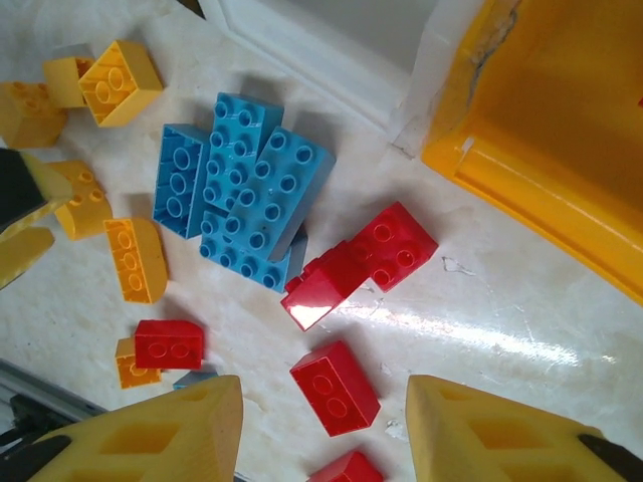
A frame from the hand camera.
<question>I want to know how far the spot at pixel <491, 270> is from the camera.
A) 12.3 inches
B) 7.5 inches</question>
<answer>B</answer>
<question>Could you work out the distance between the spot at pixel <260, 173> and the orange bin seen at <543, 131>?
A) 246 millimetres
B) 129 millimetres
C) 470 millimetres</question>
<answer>B</answer>
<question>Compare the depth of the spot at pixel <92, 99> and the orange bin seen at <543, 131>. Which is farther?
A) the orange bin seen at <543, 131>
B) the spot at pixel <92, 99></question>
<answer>B</answer>
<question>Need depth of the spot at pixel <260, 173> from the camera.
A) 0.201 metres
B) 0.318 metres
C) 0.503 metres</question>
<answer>A</answer>
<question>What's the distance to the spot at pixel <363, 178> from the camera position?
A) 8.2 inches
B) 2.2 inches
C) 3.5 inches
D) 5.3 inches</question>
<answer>A</answer>
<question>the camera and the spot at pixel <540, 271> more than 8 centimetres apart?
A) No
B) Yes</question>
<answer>B</answer>
